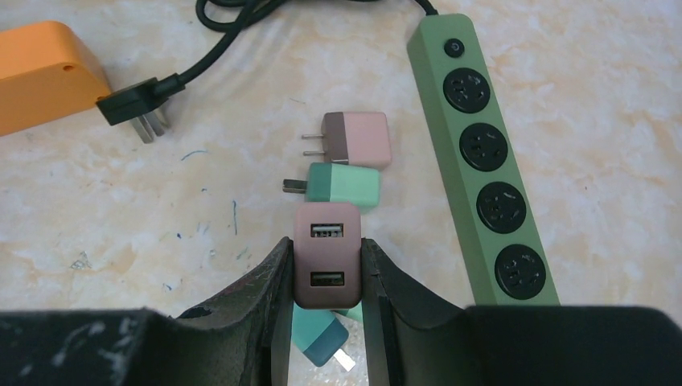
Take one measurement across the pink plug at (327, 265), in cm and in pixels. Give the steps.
True size ~ 3.9 cm
Edge pixels: (327, 203), (327, 309)
Size in pixels = 309 - 203 = 106 px
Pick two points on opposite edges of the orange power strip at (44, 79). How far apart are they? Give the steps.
True size ~ 5.8 cm
Edge pixels: (28, 26), (57, 118)
Size in pixels = sqrt((57 - 28)**2 + (118 - 26)**2) = 96 px
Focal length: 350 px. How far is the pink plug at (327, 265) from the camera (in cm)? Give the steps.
Depth = focal length * true size / size in pixels = 350 * 3.9 / 106 = 12.9 cm
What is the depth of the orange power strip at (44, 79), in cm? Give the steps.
Depth = focal length * true size / size in pixels = 350 * 5.8 / 96 = 21.1 cm
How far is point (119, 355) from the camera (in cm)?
3.1
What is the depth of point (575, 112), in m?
0.30
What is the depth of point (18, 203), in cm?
22.5
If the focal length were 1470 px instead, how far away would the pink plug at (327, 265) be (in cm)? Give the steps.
Depth = focal length * true size / size in pixels = 1470 * 3.9 / 106 = 54.1 cm
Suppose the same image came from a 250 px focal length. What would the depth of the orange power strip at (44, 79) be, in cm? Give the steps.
Depth = focal length * true size / size in pixels = 250 * 5.8 / 96 = 15.1 cm
